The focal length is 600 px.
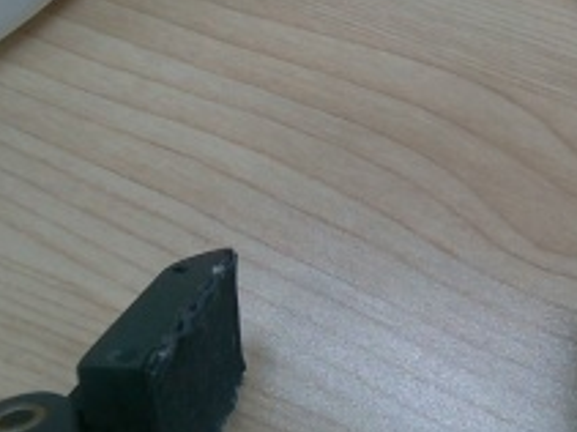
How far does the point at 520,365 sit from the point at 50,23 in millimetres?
142

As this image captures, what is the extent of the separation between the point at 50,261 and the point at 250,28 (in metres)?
0.07

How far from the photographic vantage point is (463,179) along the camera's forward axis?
12.5cm

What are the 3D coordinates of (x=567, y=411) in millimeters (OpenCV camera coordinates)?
(49, 34, 96)

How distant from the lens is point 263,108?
0.14 meters

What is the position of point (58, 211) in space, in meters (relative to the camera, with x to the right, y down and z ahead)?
(-0.047, -0.001, 0.133)

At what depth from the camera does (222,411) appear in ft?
0.28

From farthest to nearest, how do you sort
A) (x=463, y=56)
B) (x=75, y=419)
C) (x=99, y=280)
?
1. (x=463, y=56)
2. (x=99, y=280)
3. (x=75, y=419)

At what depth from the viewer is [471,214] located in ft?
0.39

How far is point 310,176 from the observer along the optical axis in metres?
0.13

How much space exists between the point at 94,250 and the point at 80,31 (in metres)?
0.07

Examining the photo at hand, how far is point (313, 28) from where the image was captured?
0.15 m

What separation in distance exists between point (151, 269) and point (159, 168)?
2.5 centimetres

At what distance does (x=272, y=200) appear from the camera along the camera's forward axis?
0.13 m

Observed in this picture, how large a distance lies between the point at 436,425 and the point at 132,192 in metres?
0.08

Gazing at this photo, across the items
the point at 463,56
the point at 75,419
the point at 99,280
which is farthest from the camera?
the point at 463,56

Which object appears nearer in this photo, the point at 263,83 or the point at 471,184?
the point at 471,184

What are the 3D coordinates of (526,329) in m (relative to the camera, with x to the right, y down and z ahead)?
(0.044, 0.021, 0.105)

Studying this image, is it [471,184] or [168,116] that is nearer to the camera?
[471,184]

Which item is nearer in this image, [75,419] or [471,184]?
[75,419]

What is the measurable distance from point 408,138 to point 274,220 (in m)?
0.04

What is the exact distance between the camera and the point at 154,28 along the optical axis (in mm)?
161

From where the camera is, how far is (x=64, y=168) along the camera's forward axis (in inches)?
5.50
